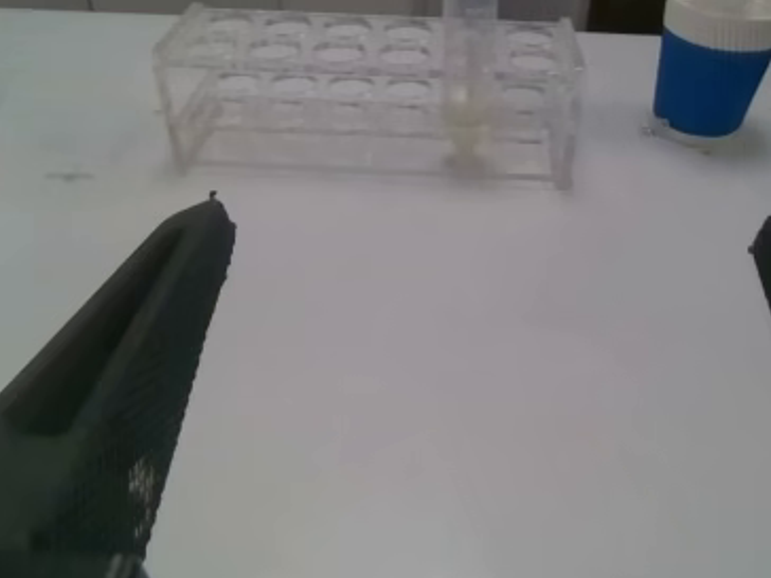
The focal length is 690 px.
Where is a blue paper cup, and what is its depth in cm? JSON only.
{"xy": [729, 11], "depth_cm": 40.8}
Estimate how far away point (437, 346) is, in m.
0.313
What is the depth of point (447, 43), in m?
0.382
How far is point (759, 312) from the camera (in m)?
0.336
